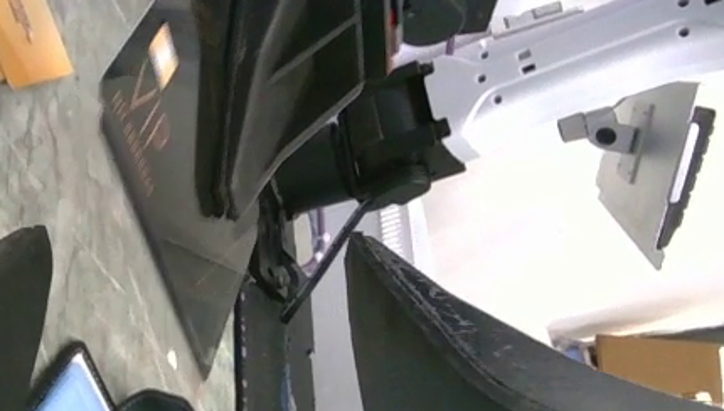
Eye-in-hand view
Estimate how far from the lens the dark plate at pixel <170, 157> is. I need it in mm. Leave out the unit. 154
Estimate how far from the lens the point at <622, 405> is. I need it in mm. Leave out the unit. 71
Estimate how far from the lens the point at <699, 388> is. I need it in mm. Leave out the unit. 2475
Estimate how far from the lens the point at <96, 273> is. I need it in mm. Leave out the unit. 327
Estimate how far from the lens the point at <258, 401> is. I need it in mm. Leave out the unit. 464
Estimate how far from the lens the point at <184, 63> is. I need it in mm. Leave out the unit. 159
